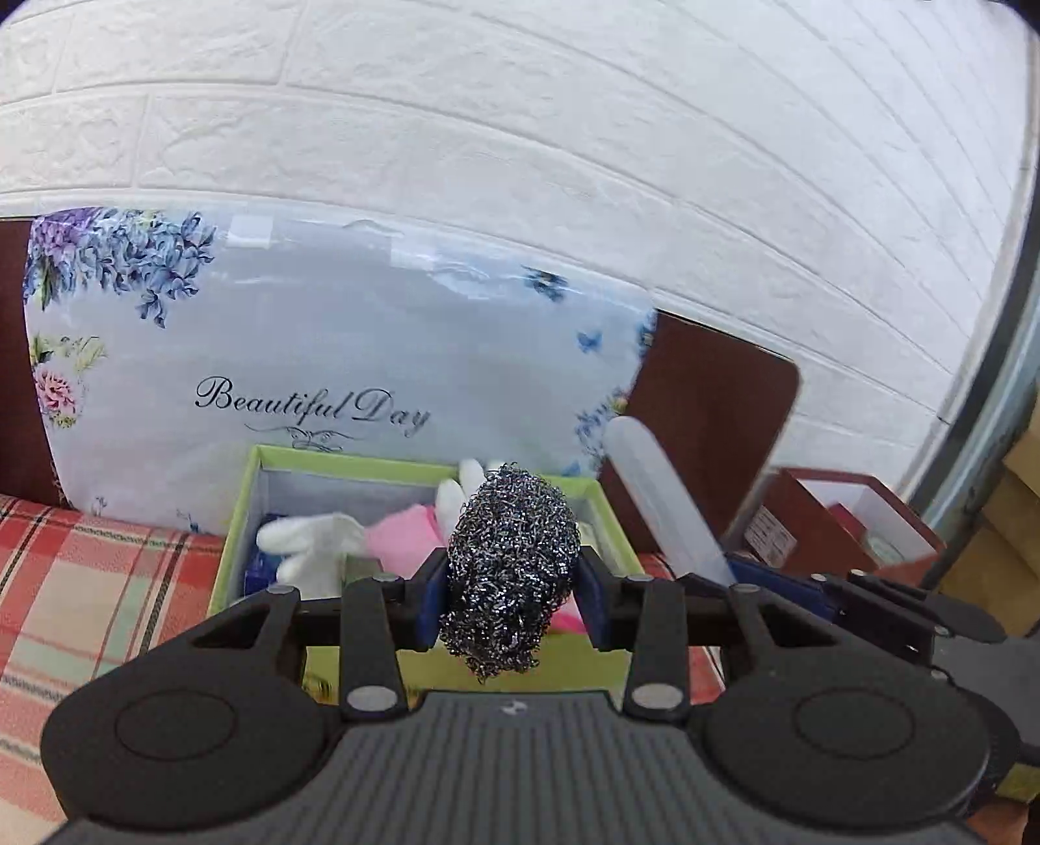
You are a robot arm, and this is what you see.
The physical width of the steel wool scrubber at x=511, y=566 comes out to 3.7 centimeters.
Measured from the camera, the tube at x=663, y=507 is 18.5 centimeters away.
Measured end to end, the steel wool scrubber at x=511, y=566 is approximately 6.3 centimeters.
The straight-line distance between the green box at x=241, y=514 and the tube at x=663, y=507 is 24.2 centimeters.
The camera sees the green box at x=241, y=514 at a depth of 26.3 centimeters.
